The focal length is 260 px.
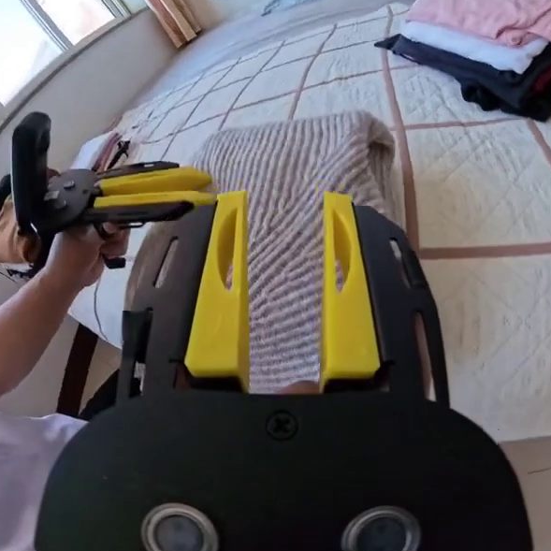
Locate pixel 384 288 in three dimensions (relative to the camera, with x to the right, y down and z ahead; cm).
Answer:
(3.4, 0.5, 7.7)

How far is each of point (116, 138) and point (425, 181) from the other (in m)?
0.932

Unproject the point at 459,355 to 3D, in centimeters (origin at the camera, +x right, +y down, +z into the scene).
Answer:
(15.0, 7.3, 18.1)

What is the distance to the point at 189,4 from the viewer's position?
1.402 m

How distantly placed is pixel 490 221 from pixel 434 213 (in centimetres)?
5.9

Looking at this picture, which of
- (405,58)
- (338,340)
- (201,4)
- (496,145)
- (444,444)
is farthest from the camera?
(201,4)

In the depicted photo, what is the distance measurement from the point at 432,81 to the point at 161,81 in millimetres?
1559

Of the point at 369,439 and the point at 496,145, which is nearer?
the point at 369,439

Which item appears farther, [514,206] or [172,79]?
[172,79]

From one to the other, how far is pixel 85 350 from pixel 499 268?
1968mm

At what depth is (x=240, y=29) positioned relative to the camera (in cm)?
108.8

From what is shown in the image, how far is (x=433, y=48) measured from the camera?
0.892 ft

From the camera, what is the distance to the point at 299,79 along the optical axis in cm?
48.0

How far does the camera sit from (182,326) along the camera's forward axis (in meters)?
0.072

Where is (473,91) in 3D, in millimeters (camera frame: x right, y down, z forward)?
(282, -247, 238)

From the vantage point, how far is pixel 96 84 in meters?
1.157

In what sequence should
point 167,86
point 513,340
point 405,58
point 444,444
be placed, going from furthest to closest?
point 167,86
point 405,58
point 513,340
point 444,444

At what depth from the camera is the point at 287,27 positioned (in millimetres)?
752

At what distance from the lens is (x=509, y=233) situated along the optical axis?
182 millimetres

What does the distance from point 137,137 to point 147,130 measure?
6.0 centimetres

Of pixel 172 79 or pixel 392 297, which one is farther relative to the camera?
pixel 172 79

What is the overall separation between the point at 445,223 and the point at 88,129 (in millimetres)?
1838

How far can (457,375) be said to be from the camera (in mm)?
179
